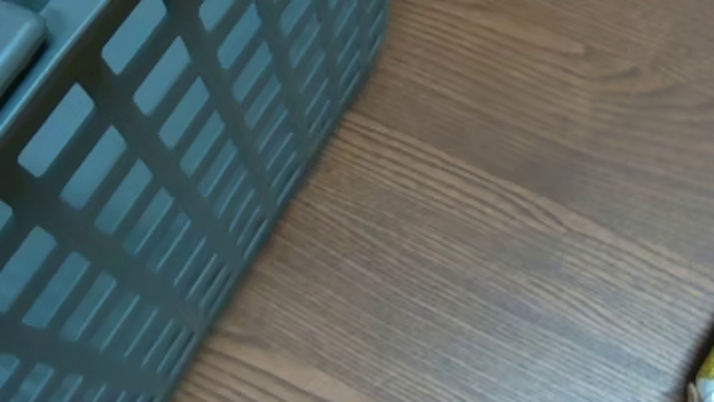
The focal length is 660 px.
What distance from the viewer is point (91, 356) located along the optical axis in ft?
0.897

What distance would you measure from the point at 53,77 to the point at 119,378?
0.188 meters

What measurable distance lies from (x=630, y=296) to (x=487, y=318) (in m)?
0.089

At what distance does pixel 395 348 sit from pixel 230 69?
0.197 metres

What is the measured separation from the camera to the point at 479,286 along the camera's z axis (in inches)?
15.48

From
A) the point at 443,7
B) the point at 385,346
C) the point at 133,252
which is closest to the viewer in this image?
the point at 133,252

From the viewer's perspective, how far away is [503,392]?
1.200 feet

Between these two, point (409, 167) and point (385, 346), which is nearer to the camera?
point (385, 346)

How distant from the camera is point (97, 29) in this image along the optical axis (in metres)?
0.169

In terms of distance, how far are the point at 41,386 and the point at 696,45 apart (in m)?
0.446

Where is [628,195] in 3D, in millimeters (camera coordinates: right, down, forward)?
(176, -4, 406)

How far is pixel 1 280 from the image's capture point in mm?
213

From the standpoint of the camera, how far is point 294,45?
30.5 cm

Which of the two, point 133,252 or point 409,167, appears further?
point 409,167

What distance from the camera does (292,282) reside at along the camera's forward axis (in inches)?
16.10

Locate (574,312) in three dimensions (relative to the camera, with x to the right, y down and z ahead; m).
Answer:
(0.131, 0.067, 0.379)

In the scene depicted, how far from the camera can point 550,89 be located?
0.445 m

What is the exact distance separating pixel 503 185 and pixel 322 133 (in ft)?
0.394

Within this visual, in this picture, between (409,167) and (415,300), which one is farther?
(409,167)

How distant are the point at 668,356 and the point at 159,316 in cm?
28.1

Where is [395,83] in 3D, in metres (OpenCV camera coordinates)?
(0.028, -0.081, 0.460)

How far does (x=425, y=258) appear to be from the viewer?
40.5cm

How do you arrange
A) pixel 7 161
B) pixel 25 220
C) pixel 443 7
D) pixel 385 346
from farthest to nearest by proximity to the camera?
1. pixel 443 7
2. pixel 385 346
3. pixel 25 220
4. pixel 7 161
